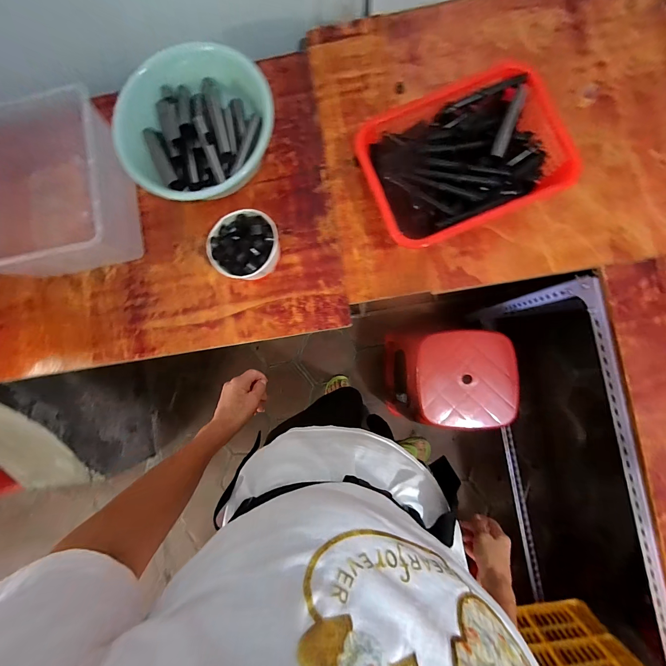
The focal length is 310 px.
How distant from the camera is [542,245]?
601 millimetres

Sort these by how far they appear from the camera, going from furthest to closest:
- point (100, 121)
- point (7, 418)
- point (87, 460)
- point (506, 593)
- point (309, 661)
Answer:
point (87, 460) > point (7, 418) > point (100, 121) > point (506, 593) > point (309, 661)

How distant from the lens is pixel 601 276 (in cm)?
59.0

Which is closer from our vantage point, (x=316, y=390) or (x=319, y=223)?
(x=319, y=223)

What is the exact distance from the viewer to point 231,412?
19.27 inches

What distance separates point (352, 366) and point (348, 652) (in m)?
1.120

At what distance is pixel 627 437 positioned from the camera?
0.585 m

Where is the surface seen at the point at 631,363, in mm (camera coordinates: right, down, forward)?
(540, 55, 565)

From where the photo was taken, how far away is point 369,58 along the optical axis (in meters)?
0.648

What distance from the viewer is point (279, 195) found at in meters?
0.655

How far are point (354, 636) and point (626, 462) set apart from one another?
699mm

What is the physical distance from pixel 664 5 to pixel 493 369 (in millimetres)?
810

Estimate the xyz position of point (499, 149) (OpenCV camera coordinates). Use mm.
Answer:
(291, -320, 546)

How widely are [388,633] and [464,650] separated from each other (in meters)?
0.052

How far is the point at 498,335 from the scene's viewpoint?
831mm

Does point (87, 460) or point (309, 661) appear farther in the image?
point (87, 460)

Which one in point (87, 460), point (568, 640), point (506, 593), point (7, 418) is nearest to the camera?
point (506, 593)

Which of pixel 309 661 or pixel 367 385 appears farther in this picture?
pixel 367 385

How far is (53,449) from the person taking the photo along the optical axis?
1.001 m

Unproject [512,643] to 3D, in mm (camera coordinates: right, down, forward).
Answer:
(122, 212, 213)

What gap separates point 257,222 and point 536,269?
0.540 meters

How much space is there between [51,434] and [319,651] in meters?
1.170

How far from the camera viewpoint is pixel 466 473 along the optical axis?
120.7 cm
